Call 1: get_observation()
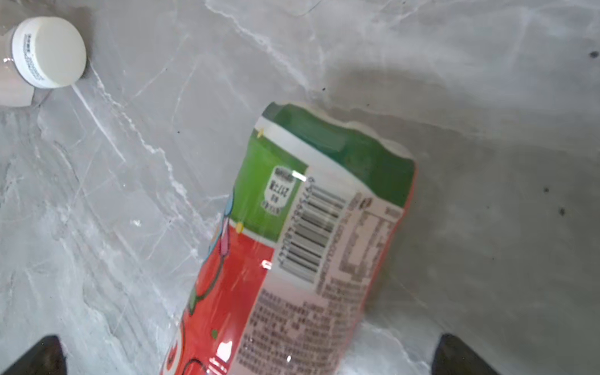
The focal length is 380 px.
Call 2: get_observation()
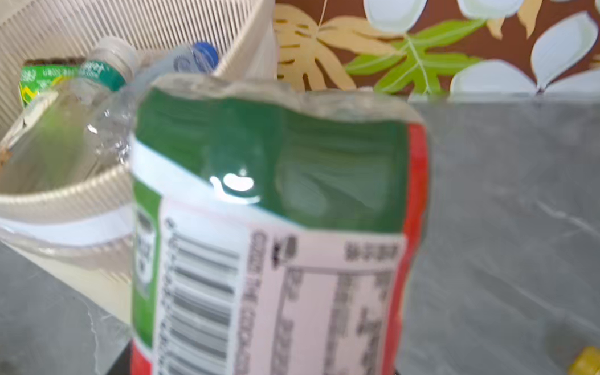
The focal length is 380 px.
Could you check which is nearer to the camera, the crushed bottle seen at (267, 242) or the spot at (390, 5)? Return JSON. {"answer": "crushed bottle seen at (267, 242)"}
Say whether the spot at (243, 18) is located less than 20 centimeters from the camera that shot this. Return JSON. {"answer": false}
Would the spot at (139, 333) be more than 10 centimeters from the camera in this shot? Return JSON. {"answer": false}
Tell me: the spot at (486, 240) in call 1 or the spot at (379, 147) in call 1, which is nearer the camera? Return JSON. {"answer": "spot at (379, 147) in call 1"}
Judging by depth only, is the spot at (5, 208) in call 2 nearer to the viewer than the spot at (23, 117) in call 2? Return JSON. {"answer": true}
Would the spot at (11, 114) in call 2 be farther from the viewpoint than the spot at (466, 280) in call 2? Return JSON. {"answer": false}
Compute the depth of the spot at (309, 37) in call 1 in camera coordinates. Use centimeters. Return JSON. {"answer_cm": 19.1}
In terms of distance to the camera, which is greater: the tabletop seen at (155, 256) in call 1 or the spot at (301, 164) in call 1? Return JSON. {"answer": "tabletop seen at (155, 256) in call 1"}
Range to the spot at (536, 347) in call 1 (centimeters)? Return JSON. {"answer_cm": 16.4}
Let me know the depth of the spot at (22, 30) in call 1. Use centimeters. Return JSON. {"answer_cm": 19.1}
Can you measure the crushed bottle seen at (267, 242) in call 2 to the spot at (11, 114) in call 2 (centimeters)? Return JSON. {"answer_cm": 36.4}
